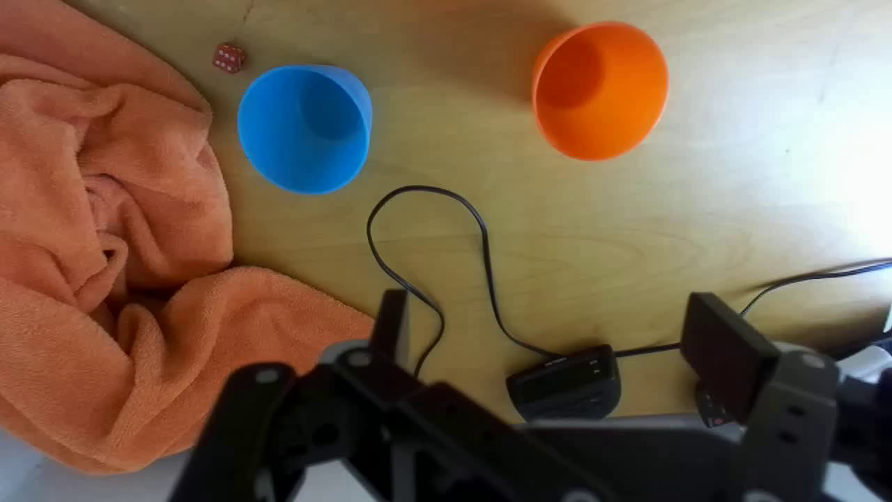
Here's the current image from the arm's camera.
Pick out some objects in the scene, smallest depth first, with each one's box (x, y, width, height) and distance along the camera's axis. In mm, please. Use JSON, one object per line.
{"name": "red die", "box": [213, 43, 32, 30], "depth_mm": 347}
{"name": "orange cup", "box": [532, 22, 136, 138], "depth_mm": 364}
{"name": "orange towel", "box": [0, 0, 371, 473], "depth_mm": 375}
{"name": "blue cup", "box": [238, 66, 134, 129], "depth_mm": 377}
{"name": "black electronic device", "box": [506, 344, 115, 77], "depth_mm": 448}

